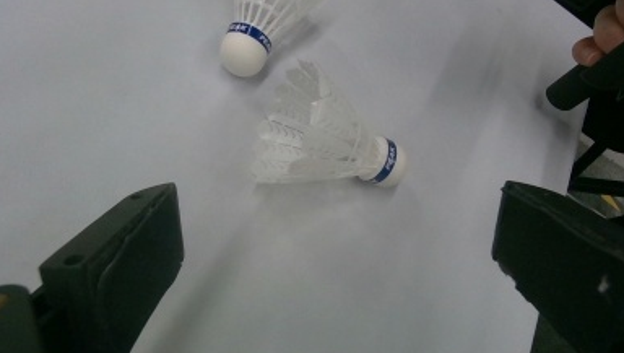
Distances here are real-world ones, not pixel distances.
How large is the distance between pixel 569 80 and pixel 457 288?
17.9 centimetres

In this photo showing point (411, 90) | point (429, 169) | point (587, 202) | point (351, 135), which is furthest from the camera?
point (587, 202)

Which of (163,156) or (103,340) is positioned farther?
(163,156)

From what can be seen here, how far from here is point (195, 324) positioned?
14.8 cm

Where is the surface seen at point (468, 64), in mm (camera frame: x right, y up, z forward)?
(124, 89, 281)

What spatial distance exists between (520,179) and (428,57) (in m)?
0.11

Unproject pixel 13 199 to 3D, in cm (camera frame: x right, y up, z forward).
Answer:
(-12.5, -1.0, 14.4)

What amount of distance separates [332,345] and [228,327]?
4.8cm

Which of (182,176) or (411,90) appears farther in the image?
(411,90)

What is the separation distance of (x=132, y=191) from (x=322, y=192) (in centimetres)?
9.5

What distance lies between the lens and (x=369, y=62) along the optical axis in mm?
248

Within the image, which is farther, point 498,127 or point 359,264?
point 498,127

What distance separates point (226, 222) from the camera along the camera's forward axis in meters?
0.17

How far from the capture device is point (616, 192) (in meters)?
1.19

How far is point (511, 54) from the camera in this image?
0.30 m

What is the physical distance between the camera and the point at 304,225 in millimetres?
182

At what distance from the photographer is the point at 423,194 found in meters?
0.21

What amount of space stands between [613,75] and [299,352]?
177mm

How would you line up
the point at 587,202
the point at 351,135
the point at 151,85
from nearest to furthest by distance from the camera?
the point at 351,135, the point at 151,85, the point at 587,202

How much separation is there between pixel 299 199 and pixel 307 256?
3.0 centimetres

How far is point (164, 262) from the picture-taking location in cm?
8.3

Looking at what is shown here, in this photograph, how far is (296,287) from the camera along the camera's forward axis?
6.61 inches

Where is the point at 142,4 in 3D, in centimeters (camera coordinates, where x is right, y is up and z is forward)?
(-10.1, 10.2, 20.5)
